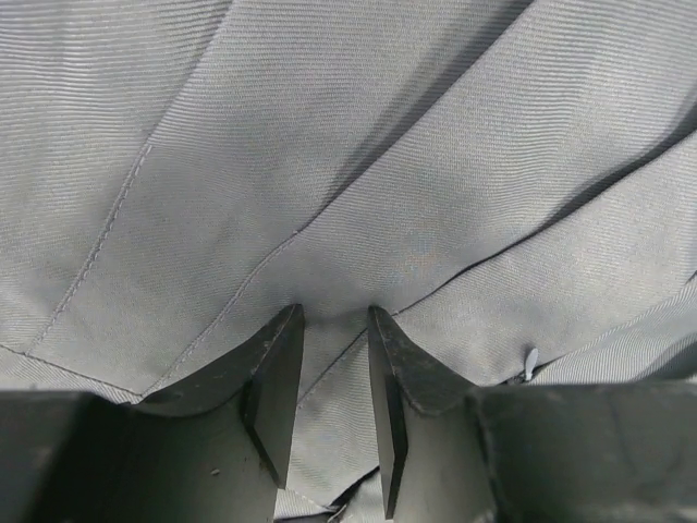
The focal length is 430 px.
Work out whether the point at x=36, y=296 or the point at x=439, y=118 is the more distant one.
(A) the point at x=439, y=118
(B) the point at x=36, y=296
B
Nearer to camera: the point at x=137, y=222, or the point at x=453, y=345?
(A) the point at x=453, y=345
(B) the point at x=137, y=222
B
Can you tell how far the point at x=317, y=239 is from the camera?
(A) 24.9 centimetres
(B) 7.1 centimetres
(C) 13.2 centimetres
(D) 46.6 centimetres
C
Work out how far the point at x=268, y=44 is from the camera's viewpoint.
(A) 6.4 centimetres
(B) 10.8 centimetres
B
